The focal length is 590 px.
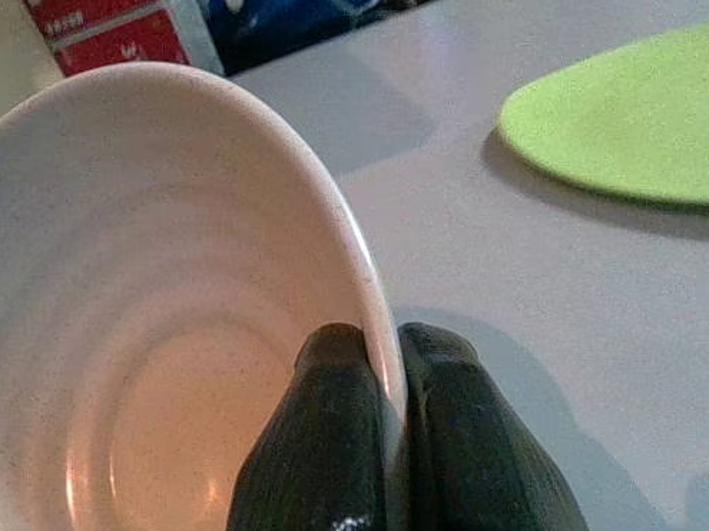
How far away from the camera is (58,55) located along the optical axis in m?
0.680

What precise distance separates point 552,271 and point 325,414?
0.214m

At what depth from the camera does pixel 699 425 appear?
18.2cm

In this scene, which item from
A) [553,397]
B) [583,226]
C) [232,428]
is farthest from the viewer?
[583,226]

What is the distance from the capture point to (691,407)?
0.187 meters

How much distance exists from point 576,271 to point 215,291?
169 mm

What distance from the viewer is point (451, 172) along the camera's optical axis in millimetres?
359

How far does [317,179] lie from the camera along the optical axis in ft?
0.282

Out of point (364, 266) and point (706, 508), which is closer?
point (364, 266)

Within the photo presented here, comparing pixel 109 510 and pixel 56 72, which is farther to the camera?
pixel 56 72

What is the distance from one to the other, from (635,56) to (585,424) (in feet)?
0.981

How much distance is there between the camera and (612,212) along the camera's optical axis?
0.280m

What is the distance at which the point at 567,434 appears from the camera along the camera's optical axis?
0.191 metres

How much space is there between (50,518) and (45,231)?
0.256ft

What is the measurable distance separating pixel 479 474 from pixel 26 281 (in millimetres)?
140

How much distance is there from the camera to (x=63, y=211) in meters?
0.148

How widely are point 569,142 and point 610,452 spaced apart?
0.657 feet

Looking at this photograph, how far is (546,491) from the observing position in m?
0.061

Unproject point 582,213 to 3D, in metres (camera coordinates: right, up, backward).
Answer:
(0.109, 0.024, -0.286)

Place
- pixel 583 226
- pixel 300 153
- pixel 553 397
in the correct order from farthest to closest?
1. pixel 583 226
2. pixel 553 397
3. pixel 300 153

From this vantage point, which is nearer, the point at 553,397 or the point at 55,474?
the point at 55,474

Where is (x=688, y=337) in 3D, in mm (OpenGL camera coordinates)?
(119, -26, -210)

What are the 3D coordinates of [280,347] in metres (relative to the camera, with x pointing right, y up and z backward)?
(-0.018, -0.020, -0.138)
